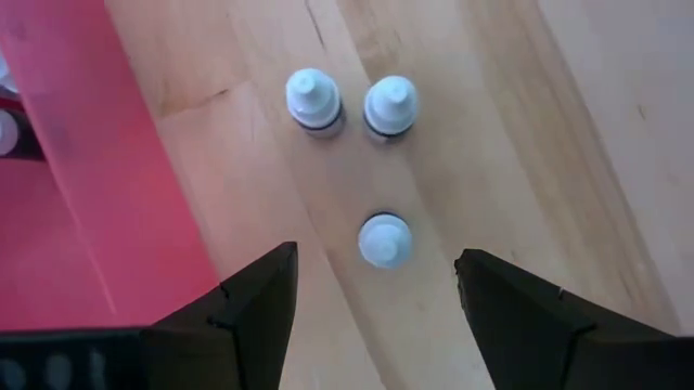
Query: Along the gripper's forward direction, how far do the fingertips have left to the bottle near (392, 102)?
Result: ~0.4 inches.
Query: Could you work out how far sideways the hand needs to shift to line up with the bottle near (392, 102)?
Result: 0.1 inches right.
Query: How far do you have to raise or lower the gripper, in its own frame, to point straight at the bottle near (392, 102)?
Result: 1.8 inches up.
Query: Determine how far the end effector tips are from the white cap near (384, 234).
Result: ~0.3 inches.
